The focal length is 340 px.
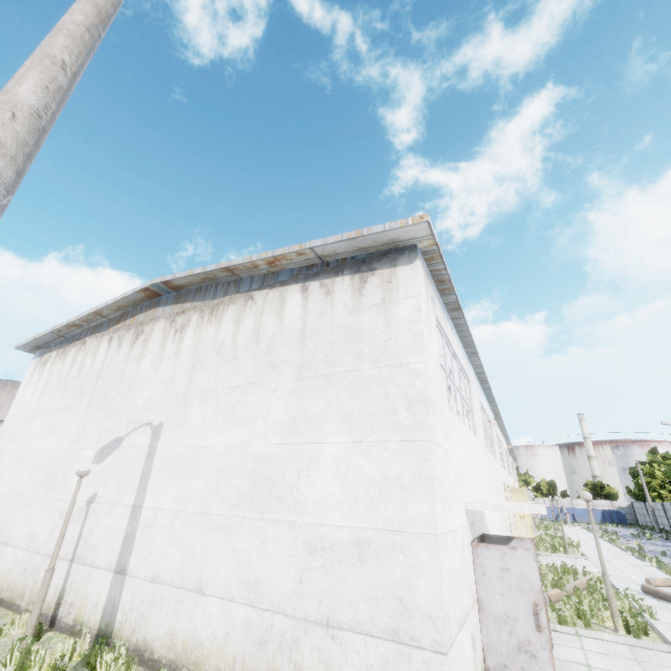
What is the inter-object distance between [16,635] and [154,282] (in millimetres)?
8896

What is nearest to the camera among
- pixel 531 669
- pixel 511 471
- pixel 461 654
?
pixel 461 654

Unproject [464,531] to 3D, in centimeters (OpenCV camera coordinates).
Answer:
(260, 393, 675)

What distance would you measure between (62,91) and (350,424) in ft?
18.5

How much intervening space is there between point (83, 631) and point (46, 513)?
4.41m

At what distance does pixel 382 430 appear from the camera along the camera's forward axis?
5.88m

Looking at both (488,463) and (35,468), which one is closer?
(35,468)

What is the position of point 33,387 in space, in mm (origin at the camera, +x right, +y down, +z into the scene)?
(-11791, 2023, 13078)

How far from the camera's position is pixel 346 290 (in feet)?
24.7

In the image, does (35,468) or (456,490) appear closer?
(456,490)

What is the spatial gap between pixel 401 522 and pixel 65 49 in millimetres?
6747

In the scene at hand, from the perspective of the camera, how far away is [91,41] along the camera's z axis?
3.21 meters

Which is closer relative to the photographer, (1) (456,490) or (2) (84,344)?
(1) (456,490)

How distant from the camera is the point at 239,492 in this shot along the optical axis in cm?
676

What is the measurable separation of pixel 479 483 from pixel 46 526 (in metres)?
12.3

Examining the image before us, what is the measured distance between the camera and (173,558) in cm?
688

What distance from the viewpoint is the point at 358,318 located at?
7.08 m

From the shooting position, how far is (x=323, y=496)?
5.91 metres

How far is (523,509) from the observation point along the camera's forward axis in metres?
6.61

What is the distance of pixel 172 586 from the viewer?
21.7ft

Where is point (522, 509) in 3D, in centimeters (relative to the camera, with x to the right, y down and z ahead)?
(369, 342, 662)

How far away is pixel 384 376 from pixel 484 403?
12.5 meters

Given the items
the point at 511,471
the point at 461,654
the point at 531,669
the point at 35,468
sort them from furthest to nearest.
the point at 511,471 > the point at 35,468 > the point at 531,669 > the point at 461,654
